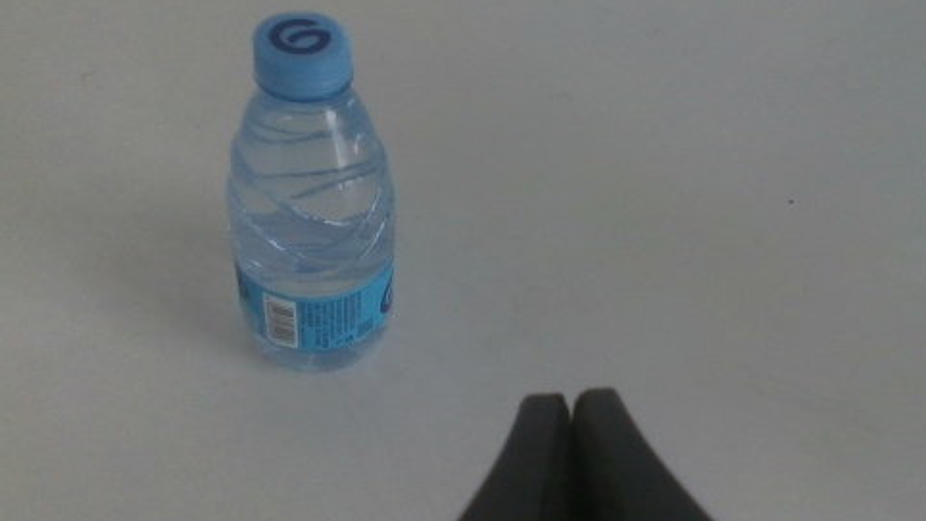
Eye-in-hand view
Query: Is the width of the bottle above 70 mm?
Options: No | Yes
Result: No
Query: How wide must the gripper open to fit around the blue cap?
Options: 18 mm | 29 mm
Result: 29 mm
